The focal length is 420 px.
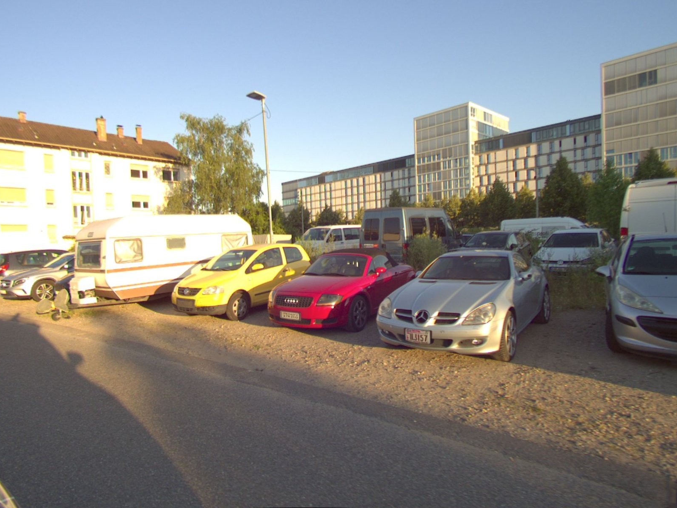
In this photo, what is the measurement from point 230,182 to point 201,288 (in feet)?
75.6

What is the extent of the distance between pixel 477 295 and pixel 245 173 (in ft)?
89.2

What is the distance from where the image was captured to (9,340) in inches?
291

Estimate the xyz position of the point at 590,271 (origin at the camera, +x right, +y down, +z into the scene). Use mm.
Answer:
(6254, 437, 11051)

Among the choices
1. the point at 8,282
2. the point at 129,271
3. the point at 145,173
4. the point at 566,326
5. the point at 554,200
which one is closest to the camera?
the point at 566,326

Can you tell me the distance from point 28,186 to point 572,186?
64.9m

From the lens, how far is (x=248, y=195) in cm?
3552

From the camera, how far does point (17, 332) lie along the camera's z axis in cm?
807

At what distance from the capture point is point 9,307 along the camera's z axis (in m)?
12.2

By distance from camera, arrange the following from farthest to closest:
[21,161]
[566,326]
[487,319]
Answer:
[21,161]
[566,326]
[487,319]

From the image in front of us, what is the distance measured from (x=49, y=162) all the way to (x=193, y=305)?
32.6 m

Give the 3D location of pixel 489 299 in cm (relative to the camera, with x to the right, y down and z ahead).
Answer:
(186, 54, 540)

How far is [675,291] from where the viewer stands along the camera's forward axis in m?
5.01

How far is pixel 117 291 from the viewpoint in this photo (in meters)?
9.75

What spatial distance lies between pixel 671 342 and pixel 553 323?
92.8 inches

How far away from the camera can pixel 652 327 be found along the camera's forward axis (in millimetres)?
4988

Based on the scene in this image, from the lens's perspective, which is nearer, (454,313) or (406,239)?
(454,313)

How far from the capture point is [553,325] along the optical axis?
7198 mm

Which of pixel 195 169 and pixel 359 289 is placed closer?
pixel 359 289

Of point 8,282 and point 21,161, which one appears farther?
point 21,161

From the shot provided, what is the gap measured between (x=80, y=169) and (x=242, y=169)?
15525mm

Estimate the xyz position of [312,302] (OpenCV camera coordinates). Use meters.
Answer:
(-0.44, 0.76, 6.85)

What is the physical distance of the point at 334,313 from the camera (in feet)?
22.6
